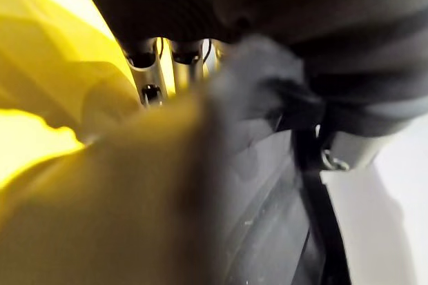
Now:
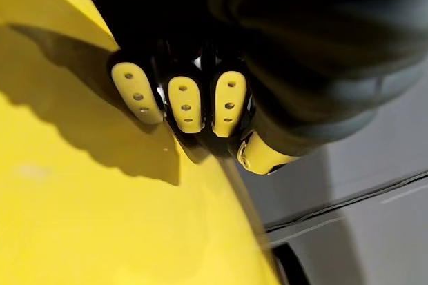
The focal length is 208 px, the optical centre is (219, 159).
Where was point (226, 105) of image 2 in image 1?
moved
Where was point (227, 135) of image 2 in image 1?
moved
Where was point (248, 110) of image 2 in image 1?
moved
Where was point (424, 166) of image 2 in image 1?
out of view
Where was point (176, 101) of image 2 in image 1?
moved
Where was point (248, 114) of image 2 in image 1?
moved
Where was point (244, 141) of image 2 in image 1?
on the gripper
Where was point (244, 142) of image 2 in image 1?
on the gripper
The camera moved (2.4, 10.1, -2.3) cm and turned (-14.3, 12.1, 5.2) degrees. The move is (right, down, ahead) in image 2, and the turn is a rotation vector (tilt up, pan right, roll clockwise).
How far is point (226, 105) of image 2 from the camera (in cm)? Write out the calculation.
Same point in image 1: it moved, so can't triangulate
Depth by eye ≈ 9.0 cm
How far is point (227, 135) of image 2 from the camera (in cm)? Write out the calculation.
Same point in image 1: it moved, so can't triangulate
Depth by eye ≈ 10.4 cm
